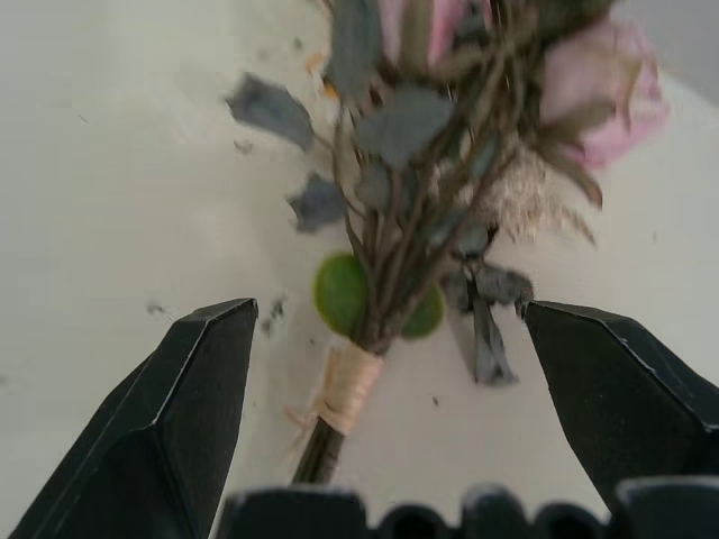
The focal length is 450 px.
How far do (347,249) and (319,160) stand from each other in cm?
3.9

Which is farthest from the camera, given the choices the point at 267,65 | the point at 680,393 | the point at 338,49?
the point at 267,65

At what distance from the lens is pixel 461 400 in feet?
0.566

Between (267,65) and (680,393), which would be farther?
(267,65)

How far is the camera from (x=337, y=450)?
0.152 metres

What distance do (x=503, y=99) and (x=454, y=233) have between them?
0.049 meters

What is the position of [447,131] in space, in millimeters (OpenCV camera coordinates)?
(31, -46, 147)

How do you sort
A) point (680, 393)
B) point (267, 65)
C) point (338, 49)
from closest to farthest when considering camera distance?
point (680, 393)
point (338, 49)
point (267, 65)

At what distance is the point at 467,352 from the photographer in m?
0.180

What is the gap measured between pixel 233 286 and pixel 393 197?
6.4 centimetres

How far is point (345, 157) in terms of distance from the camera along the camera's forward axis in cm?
17.9

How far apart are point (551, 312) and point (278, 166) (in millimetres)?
116

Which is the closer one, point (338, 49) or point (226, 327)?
point (226, 327)

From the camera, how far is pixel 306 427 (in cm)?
15.1

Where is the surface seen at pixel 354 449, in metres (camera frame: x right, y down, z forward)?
(0.000, 0.064, 0.155)

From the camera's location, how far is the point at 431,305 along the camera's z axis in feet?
0.591

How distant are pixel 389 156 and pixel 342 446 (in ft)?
0.327

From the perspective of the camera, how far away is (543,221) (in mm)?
205

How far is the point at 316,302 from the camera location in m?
0.164

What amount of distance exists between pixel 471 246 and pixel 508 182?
3.0 cm

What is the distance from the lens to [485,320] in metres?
0.186

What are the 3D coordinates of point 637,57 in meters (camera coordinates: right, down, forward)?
(0.090, -0.067, 0.139)

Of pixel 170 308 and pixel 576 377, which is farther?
pixel 170 308
